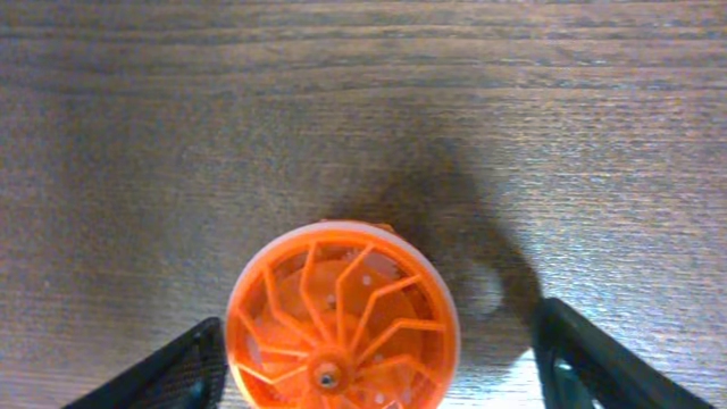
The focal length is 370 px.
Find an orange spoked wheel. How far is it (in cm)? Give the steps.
Position in the image: (342, 336)
Endpoints: (227, 315), (456, 315)
Apparent span = 456 - 227 = 229 px
Physical span ≈ 5.3 cm
Depth = focal length * physical span / apparent span = 370 * 5.3 / 229 = 8.6 cm
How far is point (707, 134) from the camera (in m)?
0.093
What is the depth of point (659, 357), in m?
0.097
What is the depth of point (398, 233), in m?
0.101
